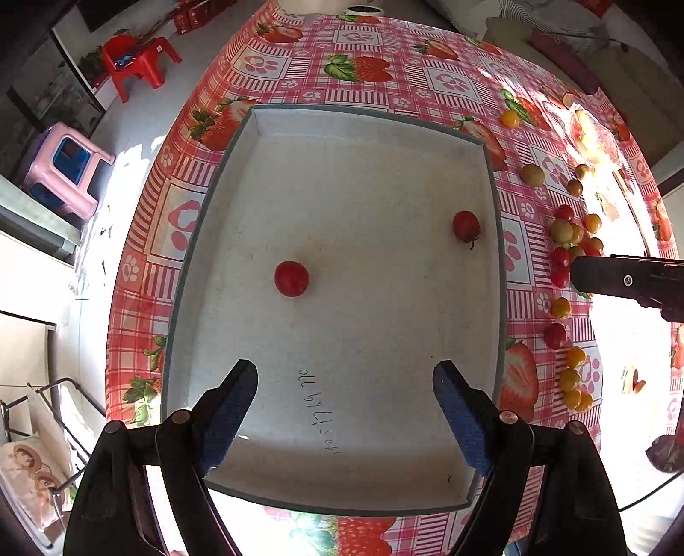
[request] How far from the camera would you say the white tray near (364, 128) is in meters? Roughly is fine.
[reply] Roughly 0.19 m
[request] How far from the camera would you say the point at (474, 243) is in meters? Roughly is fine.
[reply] Roughly 0.19 m
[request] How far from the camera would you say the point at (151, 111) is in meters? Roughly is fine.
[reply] Roughly 0.91 m
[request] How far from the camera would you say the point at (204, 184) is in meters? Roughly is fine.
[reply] Roughly 0.19 m
